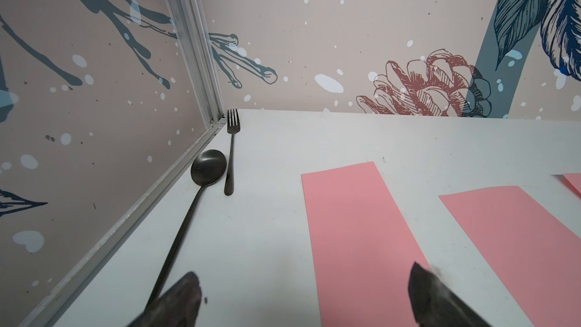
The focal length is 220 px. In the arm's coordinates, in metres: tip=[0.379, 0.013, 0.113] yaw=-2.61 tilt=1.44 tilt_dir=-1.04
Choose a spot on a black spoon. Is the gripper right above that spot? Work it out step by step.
Black spoon: at (205, 171)
Where the gripper would land: below the picture
Gap right in the picture ~ -0.141 m
Gap up in the picture ~ 0.192 m
Picture right, in the arm's axes = (cos(yaw), sin(yaw)) = (cos(-2.61), sin(-2.61)) = (-0.862, -0.507)
Picture up, in the arm's axes = (-sin(yaw), cos(yaw)) = (0.507, -0.862)
Move = gap right * picture right + gap up * picture up = -0.141 * (-0.862, -0.507) + 0.192 * (0.507, -0.862) = (0.219, -0.094) m
Target = tip + move = (0.379, 0.013) + (0.219, -0.094) = (0.598, -0.081) m
Length of the move = sqrt(0.219**2 + (-0.094)**2) = 0.238 m
Lined up (within 0.02 m)? 0.238 >= 0.02, so no
